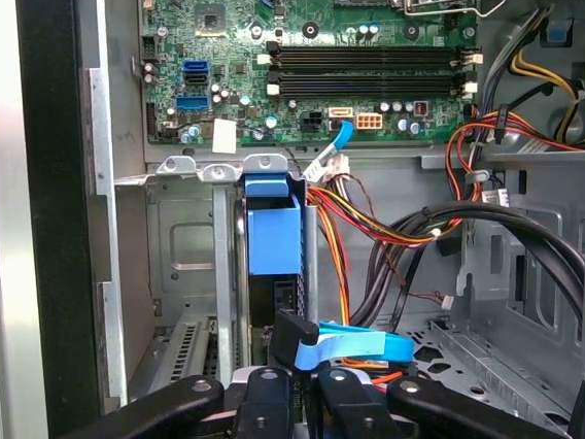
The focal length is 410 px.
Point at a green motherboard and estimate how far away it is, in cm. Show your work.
Position in the image: (288, 41)
Endpoints: (141, 44), (474, 44)
Apparent span = 474 - 141 = 333 px
True span: about 24.4 cm
Depth = focal length * true span / apparent span = 410 * 24.4 / 333 = 30.0 cm
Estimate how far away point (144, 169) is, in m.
0.296
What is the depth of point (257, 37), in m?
0.292
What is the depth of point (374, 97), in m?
0.298
